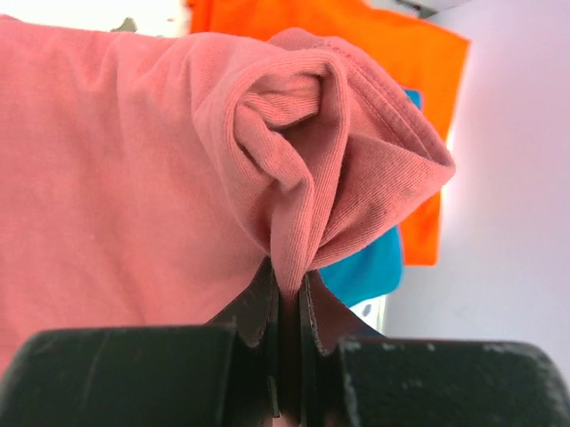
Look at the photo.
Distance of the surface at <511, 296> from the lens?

I'd say 335 millimeters.

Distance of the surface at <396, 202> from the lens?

I'd say 116 millimeters.

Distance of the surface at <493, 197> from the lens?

I'd say 350 millimeters.

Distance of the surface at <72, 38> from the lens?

I'd say 152 millimeters.

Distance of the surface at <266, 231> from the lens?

I'd say 122 millimeters.

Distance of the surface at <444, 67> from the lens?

I'd say 284 millimeters.

